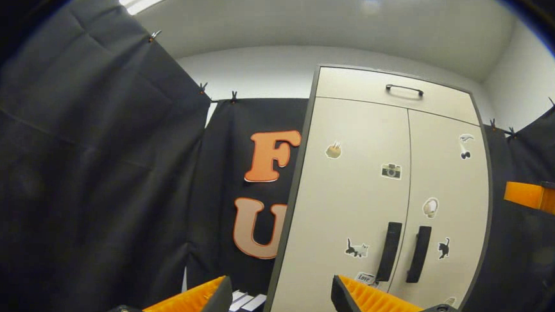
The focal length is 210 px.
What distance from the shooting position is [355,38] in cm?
170.4

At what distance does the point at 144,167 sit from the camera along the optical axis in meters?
0.769

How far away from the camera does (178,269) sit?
32.05 inches

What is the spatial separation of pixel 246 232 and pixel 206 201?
0.293m

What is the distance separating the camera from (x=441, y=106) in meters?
0.466

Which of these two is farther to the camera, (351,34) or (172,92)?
(351,34)

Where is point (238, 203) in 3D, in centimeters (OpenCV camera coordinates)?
(-20.4, 27.4, 102.1)

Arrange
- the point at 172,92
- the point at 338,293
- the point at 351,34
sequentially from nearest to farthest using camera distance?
the point at 338,293 < the point at 172,92 < the point at 351,34

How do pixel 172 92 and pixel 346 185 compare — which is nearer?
pixel 346 185

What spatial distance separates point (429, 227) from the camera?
0.326 metres

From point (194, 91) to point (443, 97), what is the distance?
123.5 cm

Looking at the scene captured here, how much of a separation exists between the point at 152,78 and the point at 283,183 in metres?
0.870

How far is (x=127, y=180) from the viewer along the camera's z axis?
2.214ft

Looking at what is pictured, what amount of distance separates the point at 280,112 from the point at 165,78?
2.249ft

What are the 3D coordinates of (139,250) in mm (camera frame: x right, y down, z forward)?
(-614, 440, 657)

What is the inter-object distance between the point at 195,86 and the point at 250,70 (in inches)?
40.47

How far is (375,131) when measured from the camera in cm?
48.4

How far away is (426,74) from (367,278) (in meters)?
2.275

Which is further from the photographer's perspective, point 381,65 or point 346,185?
point 381,65

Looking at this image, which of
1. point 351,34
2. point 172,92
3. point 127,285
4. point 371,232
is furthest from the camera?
point 351,34

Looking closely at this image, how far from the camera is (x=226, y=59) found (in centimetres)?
212.9

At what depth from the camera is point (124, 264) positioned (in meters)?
0.551

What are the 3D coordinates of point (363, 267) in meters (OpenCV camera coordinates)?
(0.190, 0.273, 0.359)
